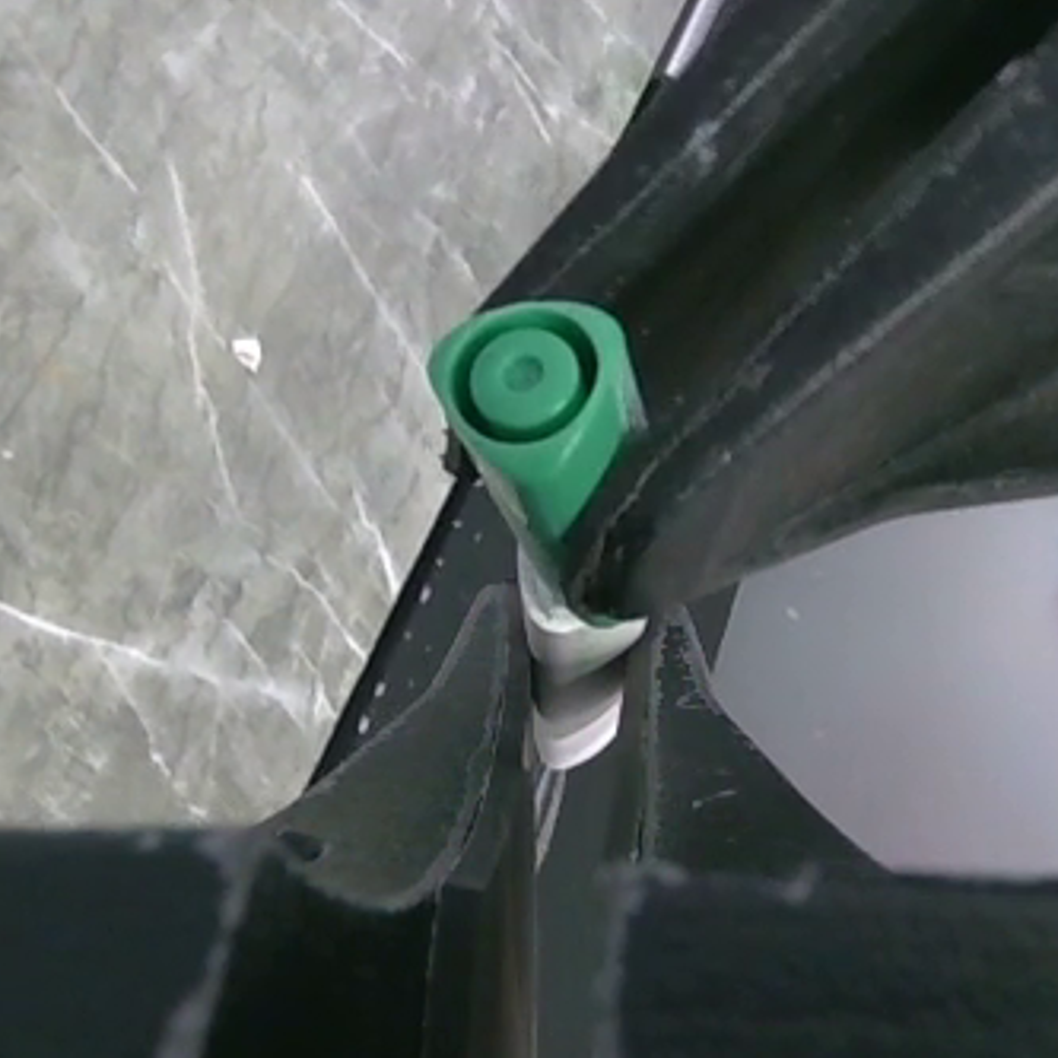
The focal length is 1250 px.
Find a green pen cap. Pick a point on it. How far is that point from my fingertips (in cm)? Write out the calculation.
Where the fingertips would meet: pixel (600, 623), depth ≈ 14.9 cm
Green pen cap: pixel (538, 389), depth ≈ 8.1 cm
Ahead = object depth - fingertip depth = 8.1 - 14.9 = -6.8 cm
Right of the fingertips ≈ -0.1 cm
Down from the fingertips ≈ -2.3 cm
Distance = √(ahead² + right² + down²) = √((-6.8)² + (-0.1)² + (-2.3)²) = 7.2 cm
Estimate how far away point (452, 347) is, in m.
0.082
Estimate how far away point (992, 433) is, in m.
0.106
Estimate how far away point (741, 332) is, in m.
0.104
